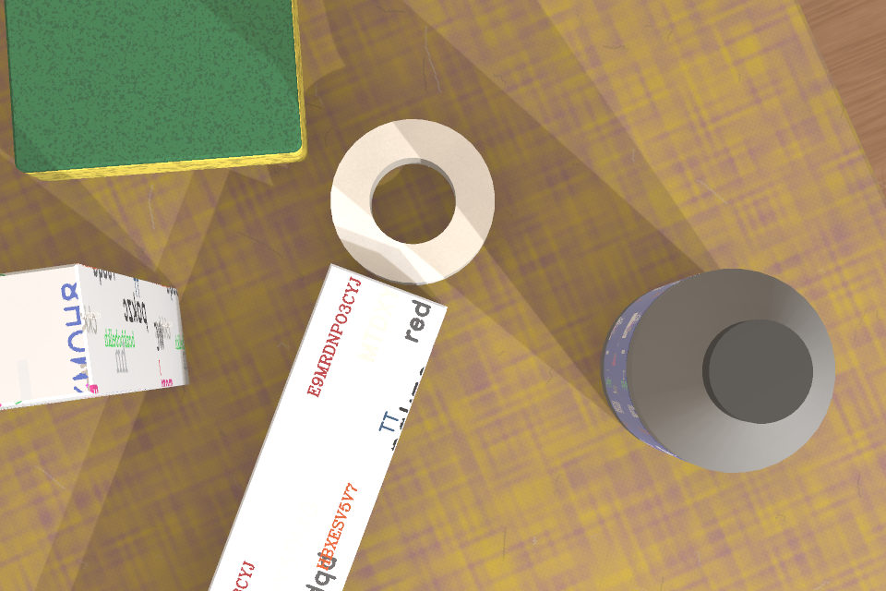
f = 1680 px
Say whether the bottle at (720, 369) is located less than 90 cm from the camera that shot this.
yes
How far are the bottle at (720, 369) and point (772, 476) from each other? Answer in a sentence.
I get 16.4 cm.
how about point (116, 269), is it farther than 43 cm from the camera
yes
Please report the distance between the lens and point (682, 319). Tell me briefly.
Close to 51.7 cm.
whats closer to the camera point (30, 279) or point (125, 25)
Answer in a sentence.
That would be point (30, 279).
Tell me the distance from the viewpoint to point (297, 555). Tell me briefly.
Maybe 59.6 cm.
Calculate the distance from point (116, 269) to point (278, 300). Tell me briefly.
Straight line: 6.3 cm.
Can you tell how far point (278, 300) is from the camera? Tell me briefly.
Approximately 63.7 cm.
